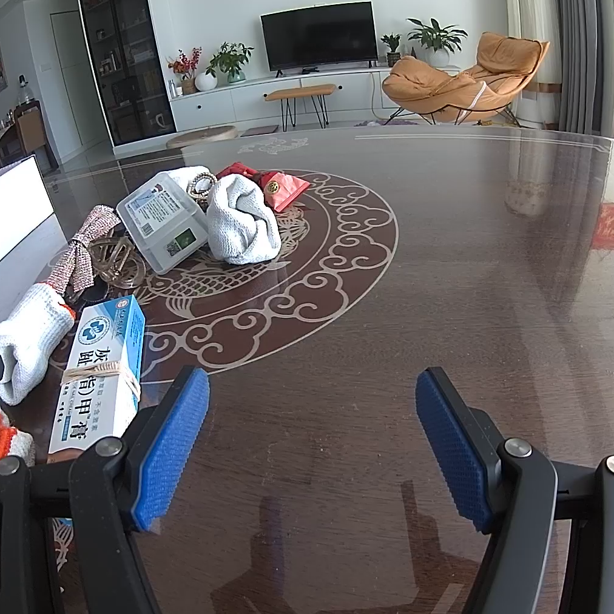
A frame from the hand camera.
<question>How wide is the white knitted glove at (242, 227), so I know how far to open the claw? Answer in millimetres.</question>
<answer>49 mm</answer>
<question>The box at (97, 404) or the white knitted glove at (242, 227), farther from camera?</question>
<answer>the white knitted glove</answer>
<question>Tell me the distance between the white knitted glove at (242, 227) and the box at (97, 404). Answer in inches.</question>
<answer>6.0 in</answer>
